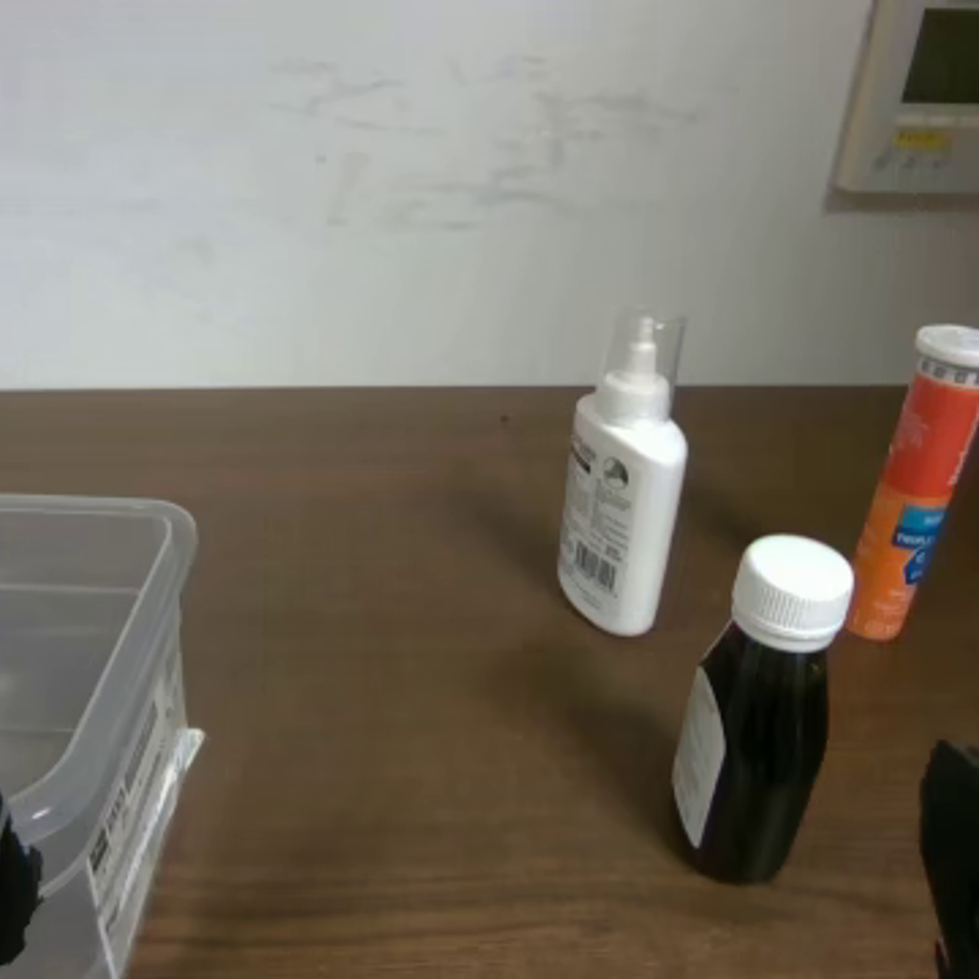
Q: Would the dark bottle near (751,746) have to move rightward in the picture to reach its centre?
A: no
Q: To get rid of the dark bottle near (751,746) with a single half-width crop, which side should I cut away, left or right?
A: right
